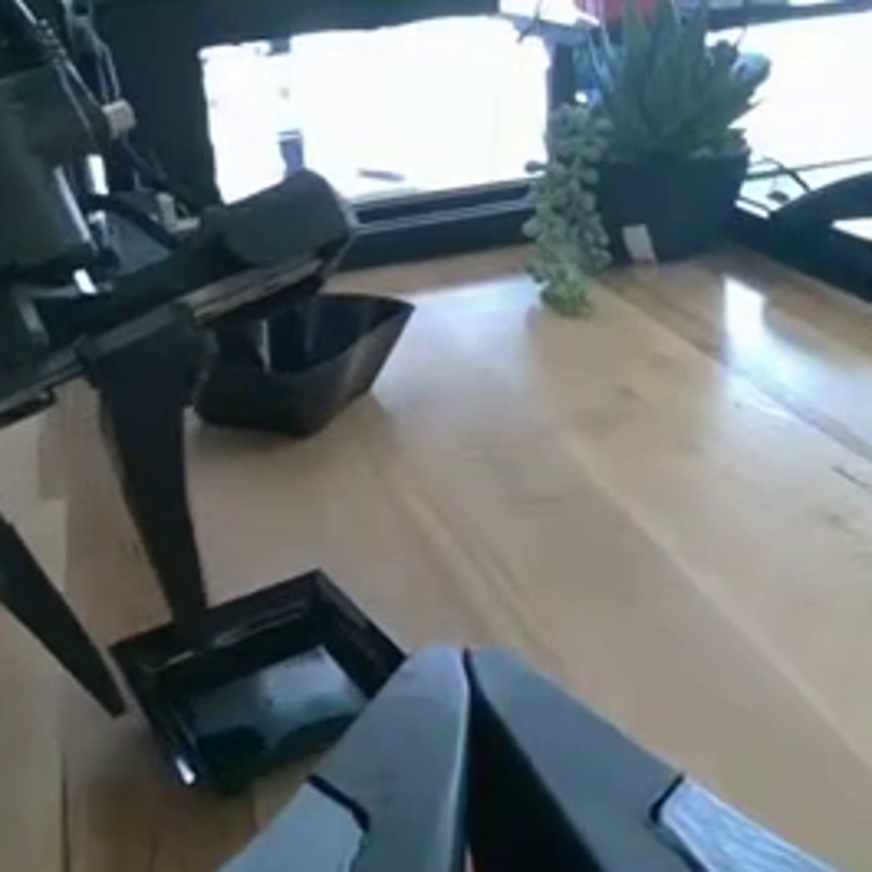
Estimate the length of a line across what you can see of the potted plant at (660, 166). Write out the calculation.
True size ≈ 10.1 cm
Edge pixels: (549, 139), (737, 186)
Size in pixels = sqrt((737 - 549)^2 + (186 - 139)^2) = 194 px
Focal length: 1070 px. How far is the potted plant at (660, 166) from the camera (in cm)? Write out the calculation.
Depth = focal length * true size / size in pixels = 1070 * 10.1 / 194 = 55.7 cm
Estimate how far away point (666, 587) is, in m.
0.311
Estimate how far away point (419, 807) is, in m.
0.069
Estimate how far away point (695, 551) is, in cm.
32.7
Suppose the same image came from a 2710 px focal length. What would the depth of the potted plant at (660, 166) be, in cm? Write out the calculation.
Depth = focal length * true size / size in pixels = 2710 * 10.1 / 194 = 141.1 cm
